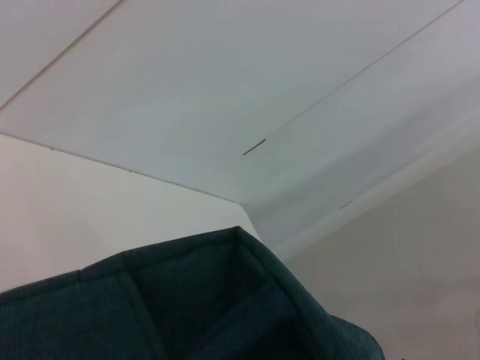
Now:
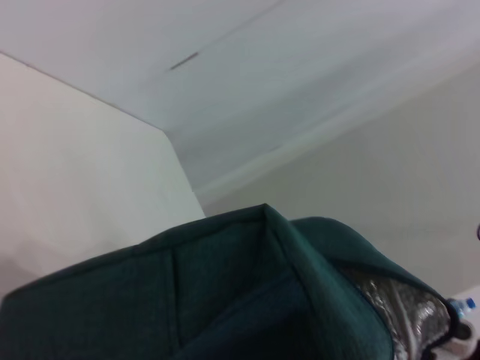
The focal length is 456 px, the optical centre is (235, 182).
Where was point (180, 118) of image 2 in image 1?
[253, 191]
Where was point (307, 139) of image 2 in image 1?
[377, 192]
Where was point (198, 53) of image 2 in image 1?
[265, 139]
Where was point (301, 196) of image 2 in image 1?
[378, 249]
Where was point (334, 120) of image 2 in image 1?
[403, 172]
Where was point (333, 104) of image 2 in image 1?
[399, 159]
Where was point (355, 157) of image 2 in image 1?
[430, 206]
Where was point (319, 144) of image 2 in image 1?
[391, 195]
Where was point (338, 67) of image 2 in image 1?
[398, 129]
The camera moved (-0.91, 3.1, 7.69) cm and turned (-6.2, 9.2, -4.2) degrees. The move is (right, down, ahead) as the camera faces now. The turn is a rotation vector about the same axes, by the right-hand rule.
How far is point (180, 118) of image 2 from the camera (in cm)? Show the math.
In image 1: (253, 191)
Lens distortion: small
With the camera's turn undone = (253, 191) rotated by (6.2, -9.2, 4.2) degrees = (181, 140)
Disparity in y = 140 − 118 = 22 px
Pixels from centre = 140 − 182 = -42 px
Depth = (focal length × move down − pixels from centre × move ahead) ÷ disparity = (456 × 3.1 − (-42) × 7.69) ÷ 22 = (1413.6 − (-322.98)) ÷ 22 = 1736.58 ÷ 22 = 78.9 cm
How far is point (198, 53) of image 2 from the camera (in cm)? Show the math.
In image 1: (265, 139)
Lens distortion: small
With the camera's turn undone = (265, 139) rotated by (6.2, -9.2, 4.2) degrees = (196, 88)
Disparity in y = 88 − 53 = 35 px
Pixels from centre = 88 − 182 = -94 px
Depth = (focal length × move down − pixels from centre × move ahead) ÷ disparity = (456 × 3.1 − (-94) × 7.69) ÷ 35 = (1413.6 − (-722.86)) ÷ 35 = 2136.46 ÷ 35 = 61.0 cm
